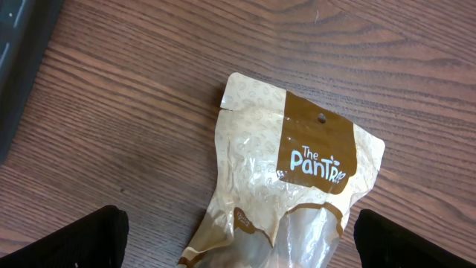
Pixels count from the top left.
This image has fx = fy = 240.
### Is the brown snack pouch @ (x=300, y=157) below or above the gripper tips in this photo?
In the photo, the brown snack pouch @ (x=300, y=157) is above the gripper tips.

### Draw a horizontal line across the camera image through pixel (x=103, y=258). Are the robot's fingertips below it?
No.

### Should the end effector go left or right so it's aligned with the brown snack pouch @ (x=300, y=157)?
Hmm, right.

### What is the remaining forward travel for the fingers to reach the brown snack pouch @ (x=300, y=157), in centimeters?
6.5 centimeters.

